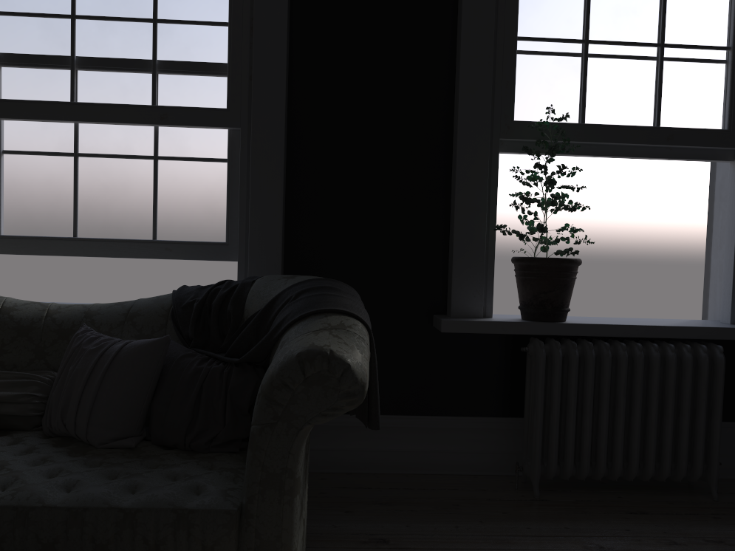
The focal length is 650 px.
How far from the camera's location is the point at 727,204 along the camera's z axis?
12.4ft

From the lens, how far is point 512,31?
11.8 feet

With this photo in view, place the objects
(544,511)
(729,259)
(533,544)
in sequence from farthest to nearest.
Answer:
(729,259) → (544,511) → (533,544)

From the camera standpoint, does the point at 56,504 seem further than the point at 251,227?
No

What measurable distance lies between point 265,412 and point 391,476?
71.6 inches

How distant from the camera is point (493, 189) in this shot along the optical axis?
3.61 metres

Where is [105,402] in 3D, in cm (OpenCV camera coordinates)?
(-103, 50, 257)

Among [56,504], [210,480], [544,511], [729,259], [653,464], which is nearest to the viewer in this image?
[56,504]

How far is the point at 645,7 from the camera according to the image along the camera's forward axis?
3646 mm

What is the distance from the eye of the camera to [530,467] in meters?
3.45

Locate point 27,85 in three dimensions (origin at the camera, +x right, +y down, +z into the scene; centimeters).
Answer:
(-181, -101, 352)

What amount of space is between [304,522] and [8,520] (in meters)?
0.96

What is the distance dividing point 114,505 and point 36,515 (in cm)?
23

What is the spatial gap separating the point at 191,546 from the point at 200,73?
248 cm

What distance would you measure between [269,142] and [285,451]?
1.97 meters

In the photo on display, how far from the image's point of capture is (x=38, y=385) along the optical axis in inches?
111

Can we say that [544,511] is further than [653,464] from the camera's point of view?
No

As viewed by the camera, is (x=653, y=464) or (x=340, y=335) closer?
(x=340, y=335)

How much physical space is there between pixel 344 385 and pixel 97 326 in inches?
60.7

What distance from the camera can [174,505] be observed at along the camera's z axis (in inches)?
81.2

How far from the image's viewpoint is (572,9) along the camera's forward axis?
11.9 ft

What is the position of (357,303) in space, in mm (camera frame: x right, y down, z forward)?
(-39, 106, 2505)

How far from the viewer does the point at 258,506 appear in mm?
2039
